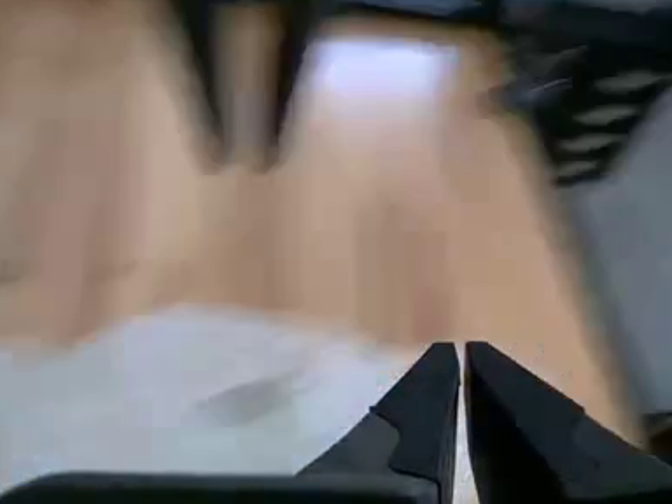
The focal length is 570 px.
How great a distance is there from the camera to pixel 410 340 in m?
0.332

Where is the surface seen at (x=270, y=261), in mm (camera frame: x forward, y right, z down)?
(355, -39, 6)

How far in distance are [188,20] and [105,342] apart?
0.658 feet

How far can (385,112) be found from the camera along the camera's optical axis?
0.461 m

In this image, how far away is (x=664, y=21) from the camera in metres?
0.564

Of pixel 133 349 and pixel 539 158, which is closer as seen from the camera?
pixel 133 349

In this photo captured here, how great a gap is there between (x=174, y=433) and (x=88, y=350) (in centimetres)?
6.4

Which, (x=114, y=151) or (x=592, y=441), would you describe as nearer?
(x=592, y=441)

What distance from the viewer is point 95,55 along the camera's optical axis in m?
0.454

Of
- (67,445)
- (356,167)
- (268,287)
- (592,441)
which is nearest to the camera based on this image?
(592,441)

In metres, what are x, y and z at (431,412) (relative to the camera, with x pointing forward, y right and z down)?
(0.074, 0.013, 0.021)

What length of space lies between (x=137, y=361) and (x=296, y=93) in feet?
0.631

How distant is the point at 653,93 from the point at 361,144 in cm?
39.2

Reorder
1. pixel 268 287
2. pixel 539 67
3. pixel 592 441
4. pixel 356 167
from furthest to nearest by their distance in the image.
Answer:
pixel 539 67, pixel 356 167, pixel 268 287, pixel 592 441

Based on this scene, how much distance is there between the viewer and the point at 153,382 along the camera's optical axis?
0.299 metres

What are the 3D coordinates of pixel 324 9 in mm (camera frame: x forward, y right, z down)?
(162, -3, -68)

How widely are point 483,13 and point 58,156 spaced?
0.400 meters

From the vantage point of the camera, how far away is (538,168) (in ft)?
1.437

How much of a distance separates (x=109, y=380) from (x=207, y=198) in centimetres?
13.3

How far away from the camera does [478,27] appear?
0.560 metres

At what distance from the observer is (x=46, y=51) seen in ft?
1.471

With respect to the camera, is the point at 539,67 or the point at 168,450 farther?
the point at 539,67

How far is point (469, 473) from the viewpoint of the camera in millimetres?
285
